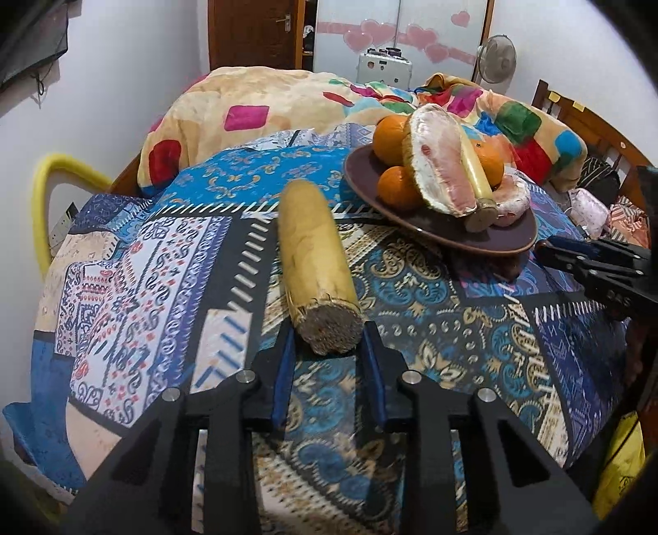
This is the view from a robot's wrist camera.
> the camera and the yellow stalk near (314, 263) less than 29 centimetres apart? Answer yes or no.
Yes
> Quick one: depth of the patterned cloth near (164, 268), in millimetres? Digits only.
147
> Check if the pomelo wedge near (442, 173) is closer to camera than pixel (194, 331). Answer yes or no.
No
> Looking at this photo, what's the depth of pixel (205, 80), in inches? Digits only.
19.7
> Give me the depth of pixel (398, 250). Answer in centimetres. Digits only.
17.1
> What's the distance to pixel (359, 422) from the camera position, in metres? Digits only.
0.096
